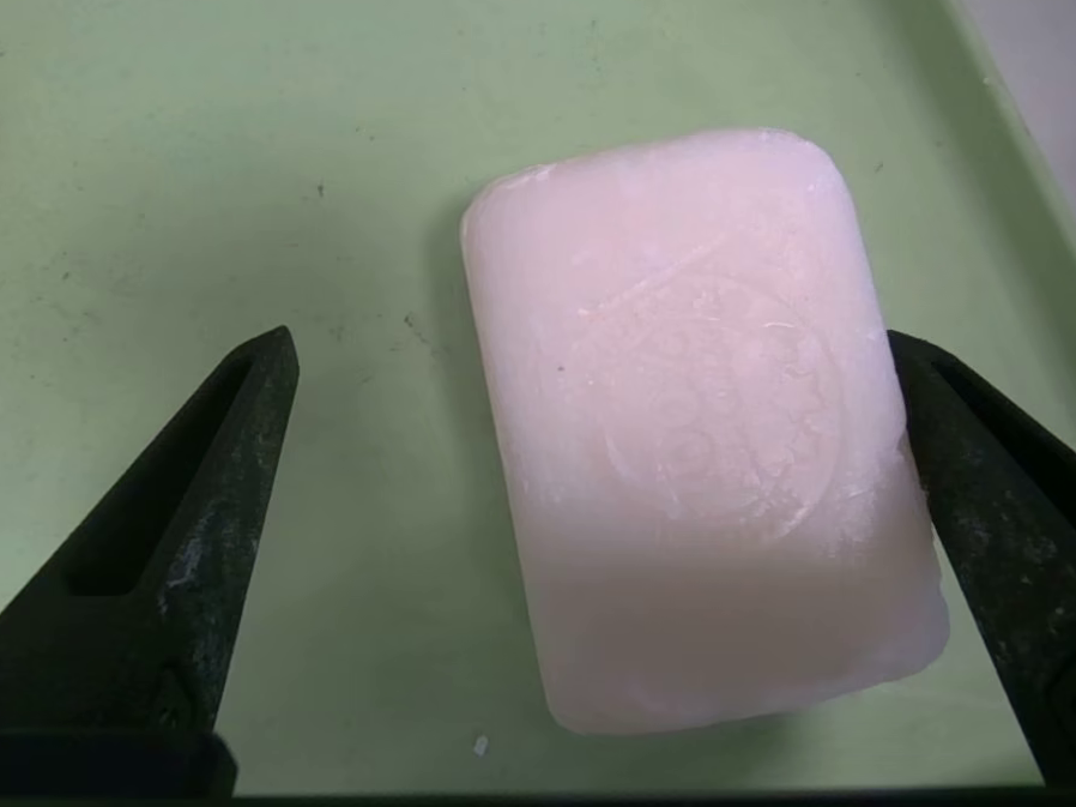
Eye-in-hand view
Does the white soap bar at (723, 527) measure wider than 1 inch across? yes
